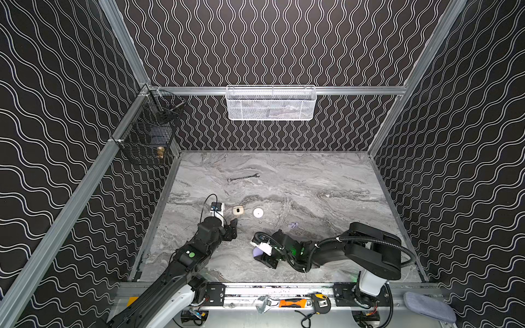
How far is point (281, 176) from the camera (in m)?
1.118
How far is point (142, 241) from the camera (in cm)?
94.0
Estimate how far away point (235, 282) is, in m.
0.793
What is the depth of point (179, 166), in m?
1.164
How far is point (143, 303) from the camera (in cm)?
46.8
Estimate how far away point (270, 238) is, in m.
0.640
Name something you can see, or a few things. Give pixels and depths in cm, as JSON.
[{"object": "adjustable wrench", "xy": [261, 303], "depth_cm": 73.8}, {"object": "steel combination wrench", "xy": [255, 174], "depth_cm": 111.8}, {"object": "orange utility knife", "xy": [303, 303], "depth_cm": 73.5}]
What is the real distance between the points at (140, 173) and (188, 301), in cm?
57.7
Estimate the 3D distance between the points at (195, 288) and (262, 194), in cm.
52.0
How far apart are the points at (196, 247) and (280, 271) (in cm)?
37.5
